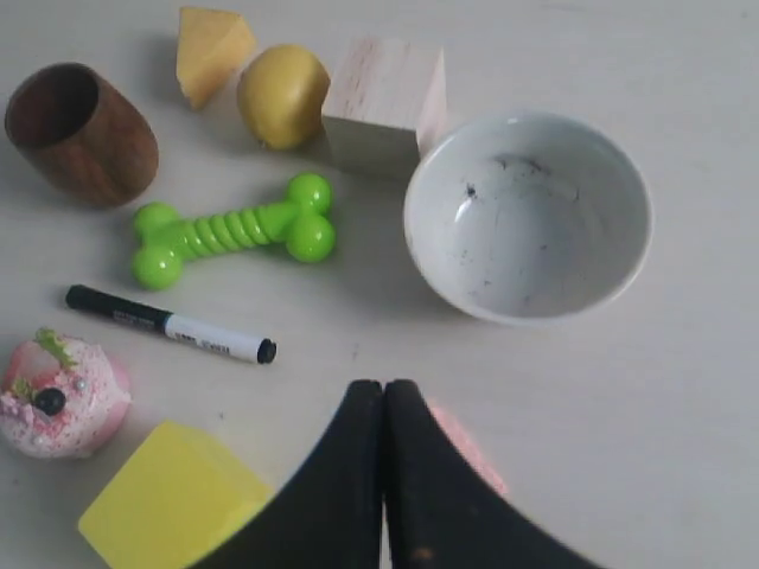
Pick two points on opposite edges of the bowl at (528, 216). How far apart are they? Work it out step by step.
Actual span ≈ 12.5 cm
Edge pixels: (404, 218), (651, 218)
Apparent span = 651 − 404 = 247 px
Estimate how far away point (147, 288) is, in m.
0.391
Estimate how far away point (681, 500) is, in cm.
29.5
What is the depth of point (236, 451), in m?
0.338
